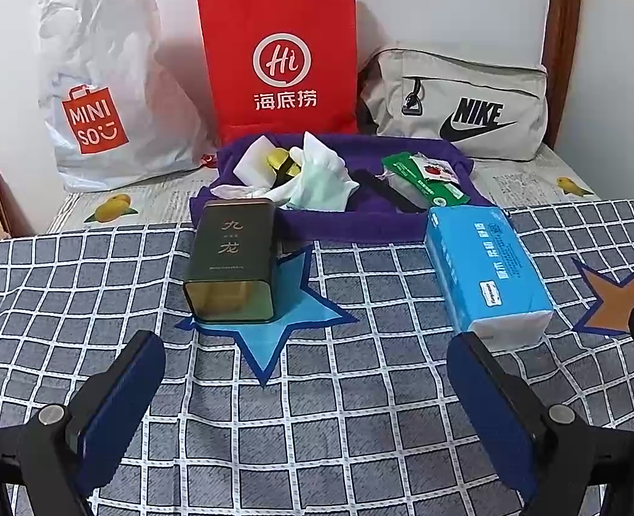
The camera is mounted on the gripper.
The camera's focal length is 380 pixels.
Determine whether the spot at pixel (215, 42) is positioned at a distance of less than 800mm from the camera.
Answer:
Yes.
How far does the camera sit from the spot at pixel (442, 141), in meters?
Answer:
Approximately 0.557m.
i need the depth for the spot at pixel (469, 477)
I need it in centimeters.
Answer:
Somewhere near 24.2cm.
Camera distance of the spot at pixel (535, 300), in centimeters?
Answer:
Close to 29.6cm.
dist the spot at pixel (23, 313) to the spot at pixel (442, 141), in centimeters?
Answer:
Estimated: 63.8cm.
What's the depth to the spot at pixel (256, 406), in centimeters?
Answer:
Maybe 29.3cm.
